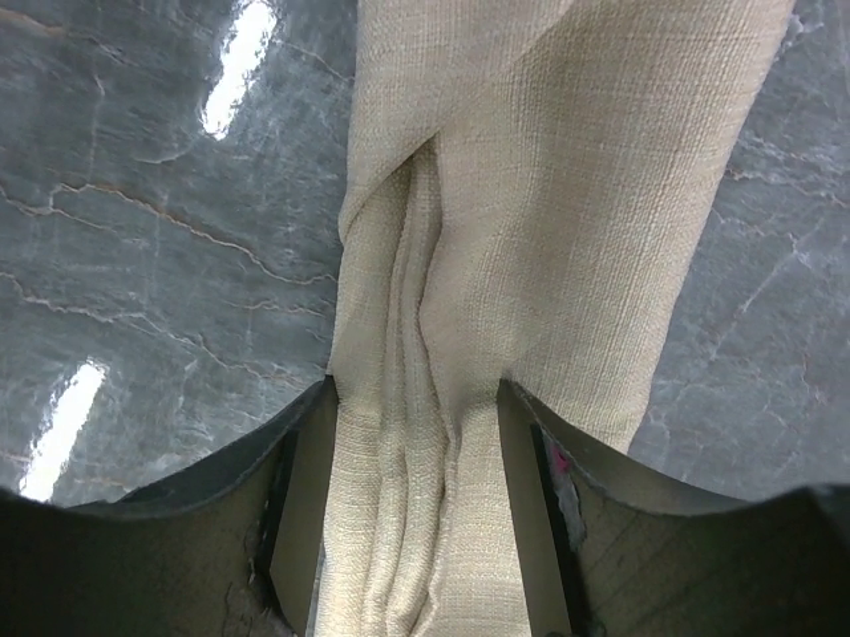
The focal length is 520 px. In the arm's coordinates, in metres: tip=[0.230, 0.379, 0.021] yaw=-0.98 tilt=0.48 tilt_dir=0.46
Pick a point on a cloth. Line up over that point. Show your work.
Cloth: at (541, 142)
Going straight down, the gripper lands at: (415, 392)
Gap right in the image ≈ 0.029 m
Gap up in the image ≈ 0.068 m
Image right, in the arm's axes = (cos(yaw), sin(yaw)) = (cos(-0.98), sin(-0.98)) = (0.557, -0.830)
Image up, in the arm's axes = (-sin(yaw), cos(yaw)) = (0.830, 0.557)
Move = gap right × image right + gap up × image up = 0.029 × (0.557, -0.830) + 0.068 × (0.830, 0.557) = (0.073, 0.014) m
New position = tip + move = (0.230, 0.379) + (0.073, 0.014) = (0.303, 0.393) m
Length of the move = √(0.073² + 0.014²) = 0.074 m
Already lined up (within 0.02 m)? 0.074 ≥ 0.02, so no
